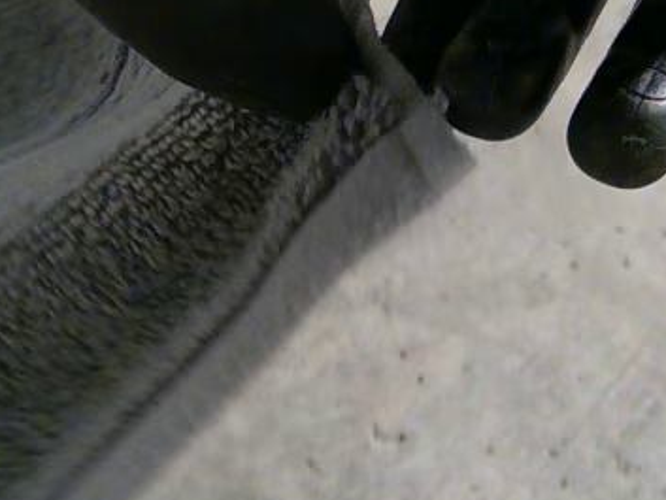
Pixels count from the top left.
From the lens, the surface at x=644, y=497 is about fifty centimetres away.
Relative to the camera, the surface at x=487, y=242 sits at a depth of fifty-eight centimetres.
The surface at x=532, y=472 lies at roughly fifty-one centimetres from the camera.
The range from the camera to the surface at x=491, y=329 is fifty-five centimetres.
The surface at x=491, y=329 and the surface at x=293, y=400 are fifteen centimetres apart.
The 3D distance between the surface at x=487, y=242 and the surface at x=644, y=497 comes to twenty-one centimetres.
